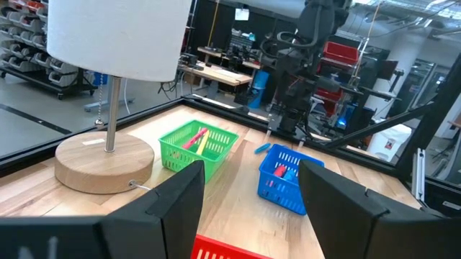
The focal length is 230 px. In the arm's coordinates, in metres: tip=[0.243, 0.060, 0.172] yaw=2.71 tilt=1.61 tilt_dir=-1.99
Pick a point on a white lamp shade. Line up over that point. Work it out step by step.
White lamp shade: at (116, 37)
Spot straight below the gripper: below the picture
Offset right in the picture ≈ -0.156 m
Offset up in the picture ≈ 0.184 m
Picture right, in the arm's axes = (cos(yaw), sin(yaw)) = (cos(2.71), sin(2.71)) = (-0.908, 0.418)
Picture up, in the arm's axes = (-sin(yaw), cos(yaw)) = (-0.418, -0.908)
Move = offset right × picture right + offset up × picture up = -0.156 × (-0.908, 0.418) + 0.184 × (-0.418, -0.908) = (0.065, -0.232) m
New position = tip + move = (0.243, 0.060) + (0.065, -0.232) = (0.308, -0.172) m
Length of the move = √(0.065² + (-0.232)²) = 0.241 m
Lined up before the move (within 0.02 m)? 0.241 ≥ 0.02, so no
